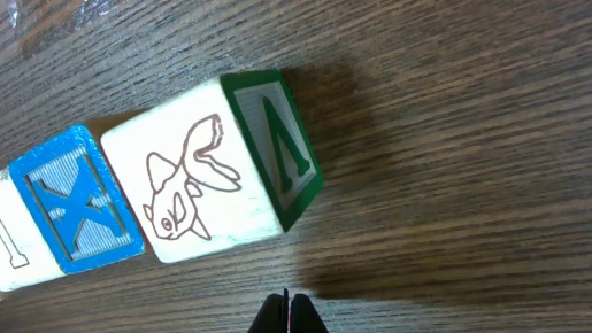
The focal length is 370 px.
Along the viewing direction, how far away is the spot at pixel (85, 320) in mm?
138 mm
What's the distance from my viewpoint to the spot at pixel (362, 312) in mm?
98 mm
Would you say the spot at pixel (579, 177) sits under 110 mm away from the camera?
Yes
Checking: how far is the spot at pixel (564, 84) from my camera right now in mm?
71 mm
Determine whether the spot at pixel (332, 152) or the spot at pixel (235, 195) is closer to the camera.
The spot at pixel (235, 195)
Taking 50 mm as the threshold, is the spot at pixel (517, 223) beyond it from the camera?
Yes
